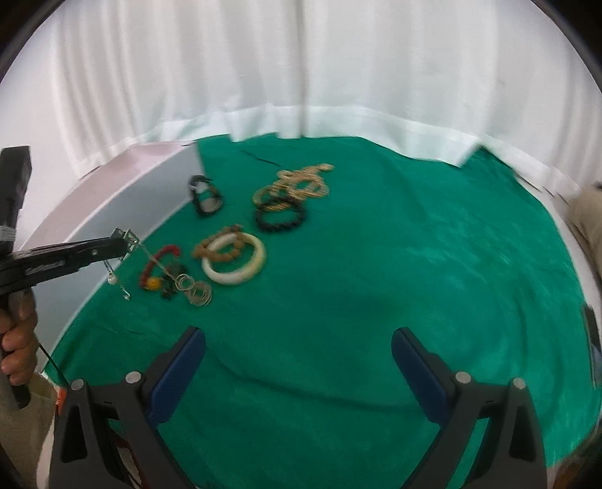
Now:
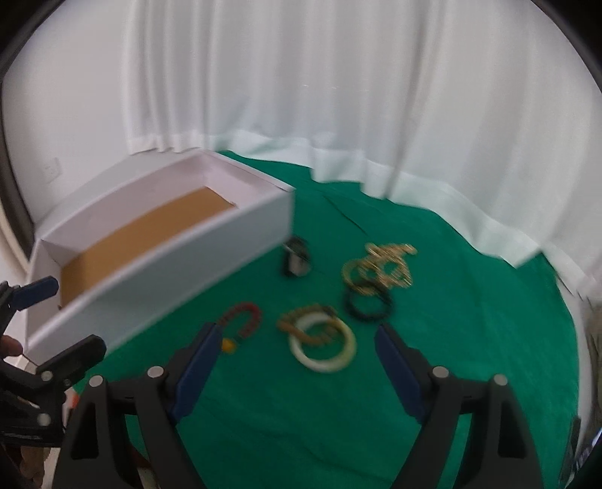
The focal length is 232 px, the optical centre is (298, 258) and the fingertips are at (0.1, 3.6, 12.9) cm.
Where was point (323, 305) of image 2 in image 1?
[231, 225]
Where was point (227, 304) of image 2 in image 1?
[154, 253]
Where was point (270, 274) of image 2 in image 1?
[189, 219]
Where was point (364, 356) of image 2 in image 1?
[276, 259]
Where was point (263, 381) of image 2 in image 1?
[182, 306]
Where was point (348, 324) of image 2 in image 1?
[256, 235]
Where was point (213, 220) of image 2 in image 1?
[124, 186]
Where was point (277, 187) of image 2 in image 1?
[181, 145]
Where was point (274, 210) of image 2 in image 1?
[180, 164]
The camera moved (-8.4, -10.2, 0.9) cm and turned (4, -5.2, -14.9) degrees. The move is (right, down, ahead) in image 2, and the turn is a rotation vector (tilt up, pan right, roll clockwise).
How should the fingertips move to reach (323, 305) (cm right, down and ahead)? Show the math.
In image 1: (231, 225)
Lens distortion: small
Corrected for the turn = (231, 225) rotated by (-4, 5.2, 14.9) degrees = (262, 229)
Disparity in y = 229 - 305 = -76 px
Pixels from centre = 229 - 258 = -29 px
Depth = (focal length × move down - pixels from centre × move ahead) / disparity = (232 × (-10.2) - (-29) × 0.9) / (-76) = (-2366.4 - (-26.1)) / (-76) = -2340.3 / (-76) = 30.8 cm
Right of the camera = (x - centre x) × depth / focal length = (323 - 298) × 30.8 / 232 = 3.3 cm
Down from the camera = (y - centre y) × depth / focal length = (305 - 258) × 30.8 / 232 = 6.2 cm
From the fingertips = (right, down, depth) - fingertips = (3.3, 6.2, 30.8) - (0.1, 3.6, 12.9) = (3.2, 2.6, 17.9) cm
Would the fingertips close on that exact spot? no
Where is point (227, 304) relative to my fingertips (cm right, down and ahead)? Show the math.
In image 1: (154, 253)
Lens distortion: too large to triangulate
Estimated depth ≈ 30.6 cm
Right of the camera ≈ -9.8 cm
Down from the camera ≈ 6.4 cm
From the fingertips = (right, down, depth) - fingertips = (-9.8, 6.4, 30.6) - (0.1, 3.6, 12.9) = (-9.9, 2.8, 17.7) cm
Would the fingertips close on that exact spot? no
